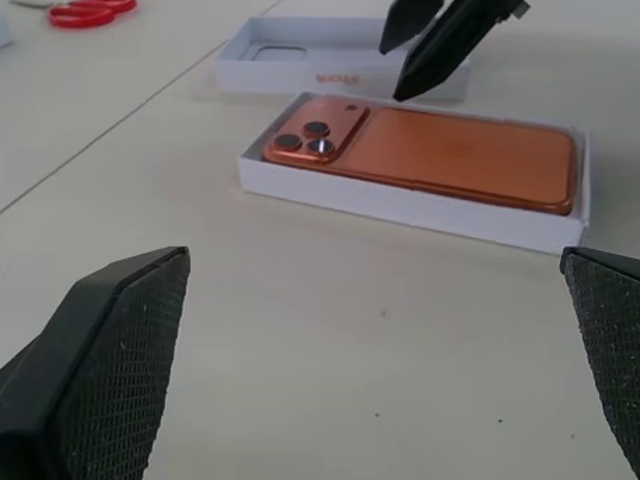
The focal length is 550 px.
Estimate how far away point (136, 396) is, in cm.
7.7
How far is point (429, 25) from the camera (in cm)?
34.4
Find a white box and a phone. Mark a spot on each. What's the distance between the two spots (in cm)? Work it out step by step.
White box: at (538, 231), depth ~ 25.0 cm
Phone: at (507, 164), depth ~ 27.4 cm
Gap across the image ~ 3.3 cm
Depth gap = 27.4 - 25.0 = 2.4 cm
Total distance = sqrt(gap across the image**2 + depth gap**2) = sqrt(3.3**2 + 2.4**2) = 4.1 cm
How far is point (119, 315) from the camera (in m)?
0.07
